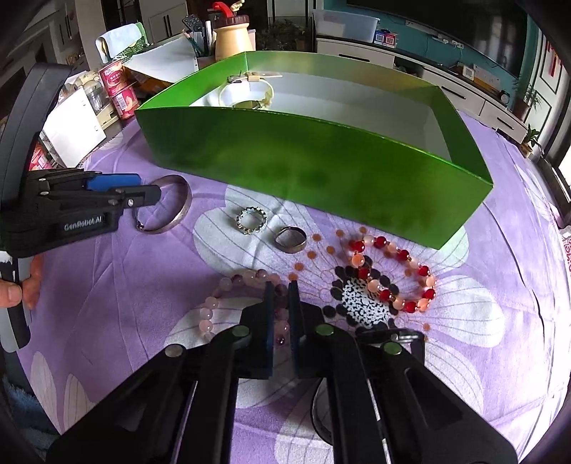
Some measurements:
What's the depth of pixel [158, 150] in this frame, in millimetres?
about 178mm
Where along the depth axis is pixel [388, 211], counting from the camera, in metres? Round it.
about 0.13m
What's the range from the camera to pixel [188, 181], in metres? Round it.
about 0.19m
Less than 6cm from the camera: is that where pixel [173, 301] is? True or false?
false
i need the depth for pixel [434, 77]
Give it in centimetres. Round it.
about 105cm
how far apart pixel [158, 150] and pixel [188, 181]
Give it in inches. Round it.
about 2in
